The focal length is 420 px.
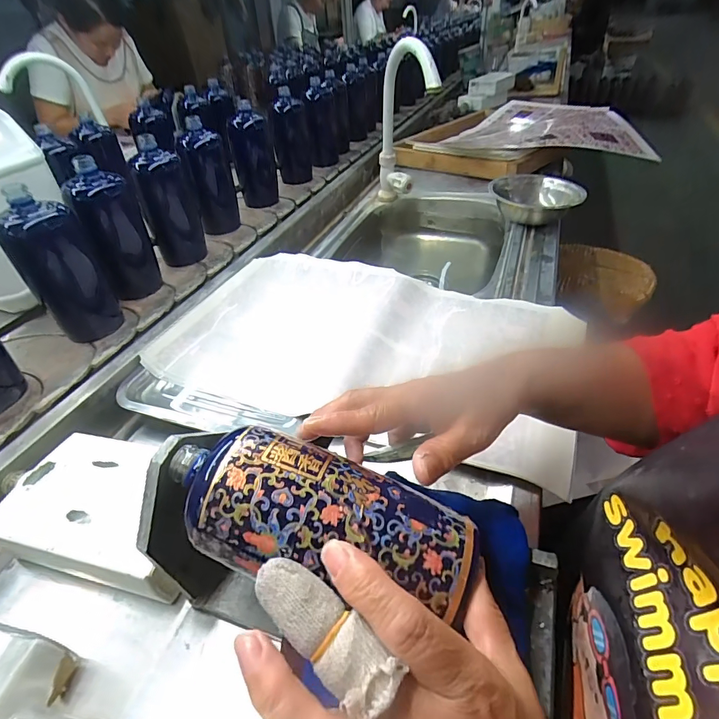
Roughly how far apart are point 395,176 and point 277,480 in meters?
0.820

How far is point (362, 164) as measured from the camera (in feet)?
3.483

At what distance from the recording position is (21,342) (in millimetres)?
561

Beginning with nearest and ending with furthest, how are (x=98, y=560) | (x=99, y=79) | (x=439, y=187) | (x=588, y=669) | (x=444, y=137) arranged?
(x=588, y=669)
(x=98, y=560)
(x=439, y=187)
(x=444, y=137)
(x=99, y=79)

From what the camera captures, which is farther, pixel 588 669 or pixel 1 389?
pixel 1 389

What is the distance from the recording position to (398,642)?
0.155 m

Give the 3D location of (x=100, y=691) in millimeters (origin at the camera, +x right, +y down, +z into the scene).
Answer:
(-176, 226, 282)

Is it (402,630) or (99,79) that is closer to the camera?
(402,630)

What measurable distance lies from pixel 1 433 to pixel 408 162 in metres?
1.059

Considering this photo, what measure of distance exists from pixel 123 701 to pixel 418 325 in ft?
1.472

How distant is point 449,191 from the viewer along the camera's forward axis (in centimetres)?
93.8

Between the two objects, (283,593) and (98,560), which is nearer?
(283,593)

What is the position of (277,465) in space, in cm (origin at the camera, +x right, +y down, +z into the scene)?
(-4.6, 6.0, 23.6)

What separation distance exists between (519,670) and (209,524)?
168mm

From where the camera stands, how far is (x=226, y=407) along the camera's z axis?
469 mm

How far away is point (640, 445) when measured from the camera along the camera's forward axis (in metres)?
0.345

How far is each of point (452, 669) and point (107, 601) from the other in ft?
0.978

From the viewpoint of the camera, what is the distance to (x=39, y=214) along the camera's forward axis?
1.573ft

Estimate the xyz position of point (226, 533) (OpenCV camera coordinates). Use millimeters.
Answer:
(-72, 94, 223)

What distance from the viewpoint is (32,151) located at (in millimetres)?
570

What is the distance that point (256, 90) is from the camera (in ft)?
6.944

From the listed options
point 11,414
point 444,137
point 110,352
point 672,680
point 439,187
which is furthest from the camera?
point 444,137

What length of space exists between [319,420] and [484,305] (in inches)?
15.19
